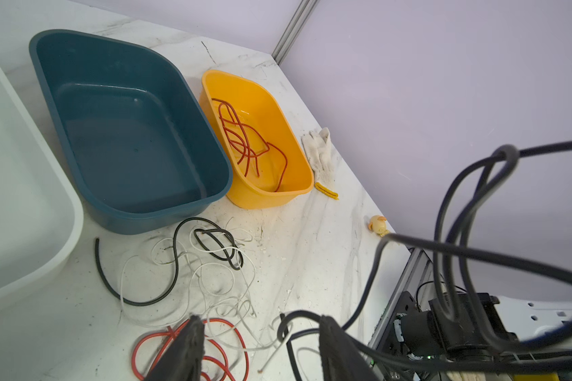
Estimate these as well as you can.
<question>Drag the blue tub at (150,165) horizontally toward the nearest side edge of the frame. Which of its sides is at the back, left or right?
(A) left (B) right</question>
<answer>(B) right</answer>
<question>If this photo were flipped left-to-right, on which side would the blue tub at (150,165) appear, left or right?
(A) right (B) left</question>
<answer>(A) right</answer>
